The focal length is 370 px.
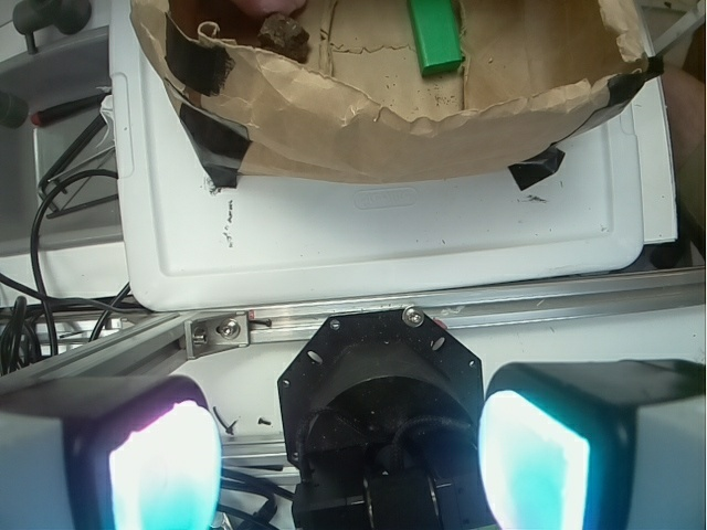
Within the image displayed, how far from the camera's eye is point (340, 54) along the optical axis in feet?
0.91

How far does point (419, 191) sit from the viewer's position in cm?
29.0

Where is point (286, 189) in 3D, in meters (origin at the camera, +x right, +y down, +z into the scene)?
(-0.039, -0.065, 0.292)

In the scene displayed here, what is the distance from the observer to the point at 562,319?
29.8 cm

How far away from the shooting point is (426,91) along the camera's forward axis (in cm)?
27.8

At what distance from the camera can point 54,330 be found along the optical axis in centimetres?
32.2

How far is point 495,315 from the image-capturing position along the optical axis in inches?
11.52

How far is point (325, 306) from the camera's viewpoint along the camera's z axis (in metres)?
0.29

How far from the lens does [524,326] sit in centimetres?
29.8

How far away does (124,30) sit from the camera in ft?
0.94

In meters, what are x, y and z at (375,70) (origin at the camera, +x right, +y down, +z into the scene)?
(0.030, -0.155, 0.277)
